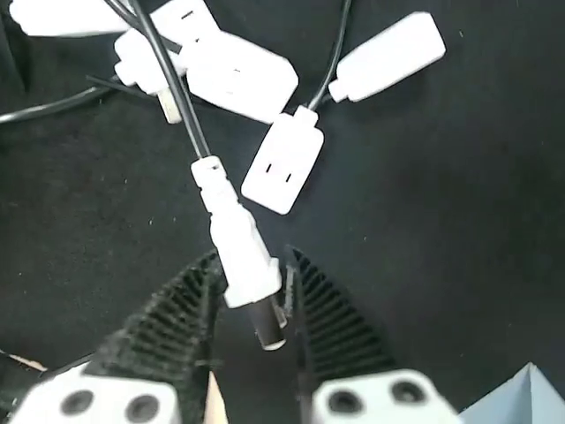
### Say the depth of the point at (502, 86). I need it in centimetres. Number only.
23.0

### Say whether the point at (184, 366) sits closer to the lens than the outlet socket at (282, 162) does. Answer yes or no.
Yes

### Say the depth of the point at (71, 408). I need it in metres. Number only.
0.074

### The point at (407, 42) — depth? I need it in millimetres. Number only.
191

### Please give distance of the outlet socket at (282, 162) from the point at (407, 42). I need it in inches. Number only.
3.3

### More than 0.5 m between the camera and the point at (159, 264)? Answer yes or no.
No

